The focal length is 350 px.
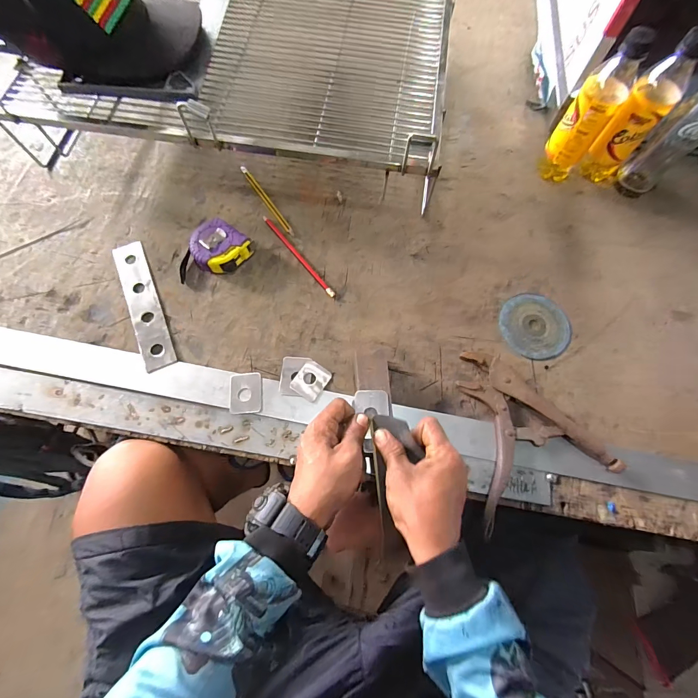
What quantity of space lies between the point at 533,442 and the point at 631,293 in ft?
0.903

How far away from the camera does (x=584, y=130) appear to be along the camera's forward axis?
1.545ft

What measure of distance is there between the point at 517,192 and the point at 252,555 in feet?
1.948

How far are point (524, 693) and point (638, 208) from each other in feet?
2.119

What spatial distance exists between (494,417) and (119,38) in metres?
0.670

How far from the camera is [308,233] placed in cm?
52.1

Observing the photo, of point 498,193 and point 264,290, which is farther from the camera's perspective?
point 498,193

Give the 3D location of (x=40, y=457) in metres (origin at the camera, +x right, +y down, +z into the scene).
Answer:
(-0.719, 0.254, 0.814)

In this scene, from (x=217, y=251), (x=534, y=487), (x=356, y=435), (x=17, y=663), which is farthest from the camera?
(x=17, y=663)

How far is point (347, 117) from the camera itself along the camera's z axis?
598 millimetres

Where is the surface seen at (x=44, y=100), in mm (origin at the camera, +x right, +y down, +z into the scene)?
(-424, -345, 486)

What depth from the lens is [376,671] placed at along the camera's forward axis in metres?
0.365

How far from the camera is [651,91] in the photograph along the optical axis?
0.457 m

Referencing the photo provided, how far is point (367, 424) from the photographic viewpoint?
38.6 centimetres

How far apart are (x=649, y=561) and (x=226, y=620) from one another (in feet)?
1.832

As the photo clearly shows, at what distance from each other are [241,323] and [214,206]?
0.202m

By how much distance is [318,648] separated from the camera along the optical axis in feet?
1.280

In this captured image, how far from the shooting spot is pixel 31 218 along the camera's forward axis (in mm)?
525

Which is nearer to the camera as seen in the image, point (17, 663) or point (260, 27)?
point (260, 27)

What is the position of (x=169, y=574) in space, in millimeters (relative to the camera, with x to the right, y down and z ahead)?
(-177, 222, 344)

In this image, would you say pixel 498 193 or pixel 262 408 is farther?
pixel 498 193

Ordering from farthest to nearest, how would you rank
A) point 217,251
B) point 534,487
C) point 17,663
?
point 17,663 → point 217,251 → point 534,487

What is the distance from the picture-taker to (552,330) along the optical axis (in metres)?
0.473
